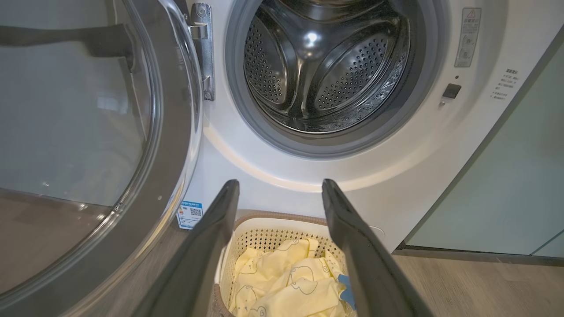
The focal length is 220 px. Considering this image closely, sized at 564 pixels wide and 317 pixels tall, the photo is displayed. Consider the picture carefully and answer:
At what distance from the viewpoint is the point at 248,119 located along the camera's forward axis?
1.281ft

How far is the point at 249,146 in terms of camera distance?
425 millimetres

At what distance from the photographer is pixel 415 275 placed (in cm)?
58.5

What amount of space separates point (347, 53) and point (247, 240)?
448 mm

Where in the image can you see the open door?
(87, 132)

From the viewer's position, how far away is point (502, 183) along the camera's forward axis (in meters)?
0.421

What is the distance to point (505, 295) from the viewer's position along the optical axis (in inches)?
22.15

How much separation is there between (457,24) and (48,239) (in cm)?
100.2

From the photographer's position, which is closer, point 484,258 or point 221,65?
point 221,65

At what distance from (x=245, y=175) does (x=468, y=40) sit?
1.387 ft

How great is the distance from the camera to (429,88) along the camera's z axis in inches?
13.23

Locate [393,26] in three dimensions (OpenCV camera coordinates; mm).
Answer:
(158, -180, 298)

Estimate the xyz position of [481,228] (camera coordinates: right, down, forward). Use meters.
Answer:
(0.491, 0.182, 0.509)

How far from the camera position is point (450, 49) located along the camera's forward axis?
0.989ft

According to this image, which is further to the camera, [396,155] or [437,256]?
[437,256]

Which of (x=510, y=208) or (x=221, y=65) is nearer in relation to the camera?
(x=221, y=65)

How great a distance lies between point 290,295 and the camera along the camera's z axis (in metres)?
0.374

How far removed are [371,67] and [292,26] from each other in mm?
137

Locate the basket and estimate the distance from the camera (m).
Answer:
(264,224), 0.512 m
